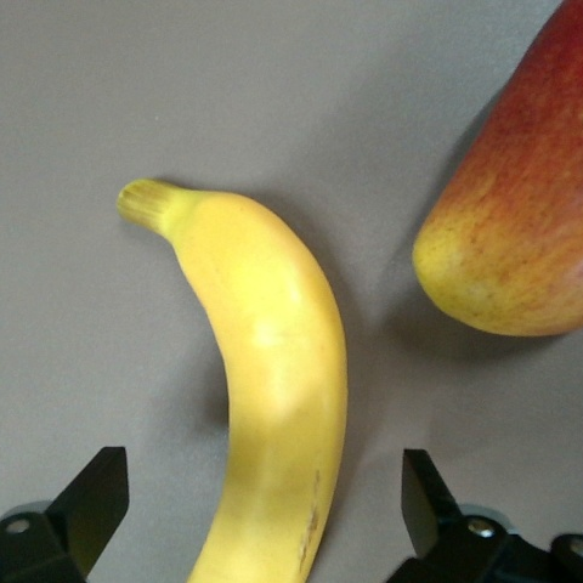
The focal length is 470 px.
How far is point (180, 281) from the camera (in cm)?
17.8
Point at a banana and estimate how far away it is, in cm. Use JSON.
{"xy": [271, 377], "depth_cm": 13.4}
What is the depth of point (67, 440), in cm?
19.3
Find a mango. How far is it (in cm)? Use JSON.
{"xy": [564, 182], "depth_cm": 10.2}
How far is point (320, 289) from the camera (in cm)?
14.1
